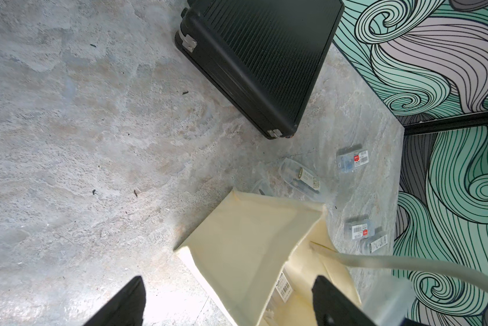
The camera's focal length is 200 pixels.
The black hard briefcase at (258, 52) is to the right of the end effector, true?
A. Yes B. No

A

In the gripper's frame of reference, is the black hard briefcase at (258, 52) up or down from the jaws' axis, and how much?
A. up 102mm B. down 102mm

A

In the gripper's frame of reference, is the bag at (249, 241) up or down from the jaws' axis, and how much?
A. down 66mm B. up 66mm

A

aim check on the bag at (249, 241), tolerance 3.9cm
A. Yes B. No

B

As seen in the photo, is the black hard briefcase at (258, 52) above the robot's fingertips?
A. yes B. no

A

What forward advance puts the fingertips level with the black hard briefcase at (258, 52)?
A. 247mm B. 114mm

A

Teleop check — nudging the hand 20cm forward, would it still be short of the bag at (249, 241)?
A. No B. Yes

A

